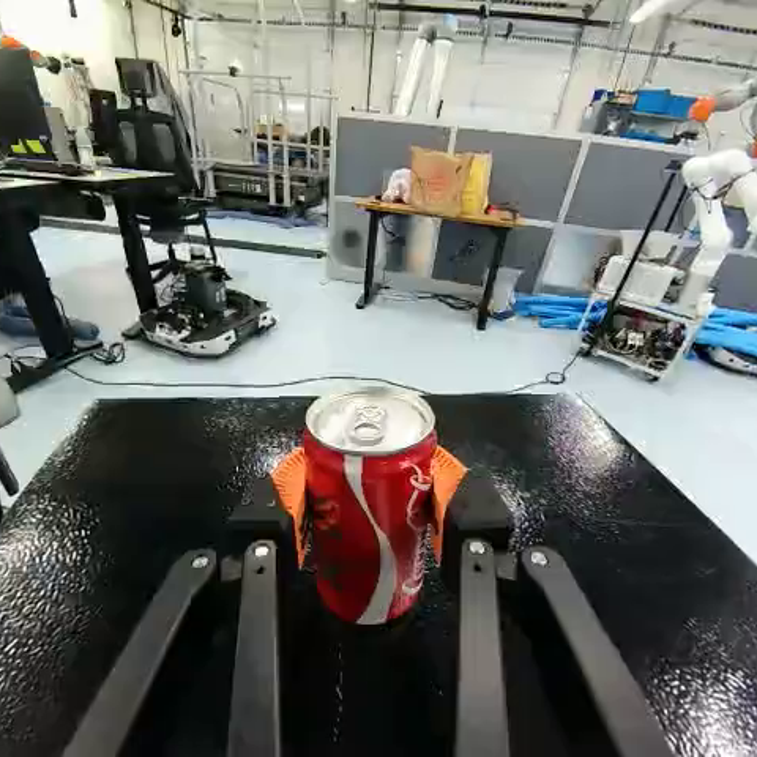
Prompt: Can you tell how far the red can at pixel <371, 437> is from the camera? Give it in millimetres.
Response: 156 millimetres

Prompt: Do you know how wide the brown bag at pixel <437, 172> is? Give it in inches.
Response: 11.3 inches

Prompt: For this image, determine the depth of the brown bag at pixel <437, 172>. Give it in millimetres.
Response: 2030 millimetres

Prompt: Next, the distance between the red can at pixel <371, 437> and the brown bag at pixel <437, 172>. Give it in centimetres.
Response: 226.8 centimetres

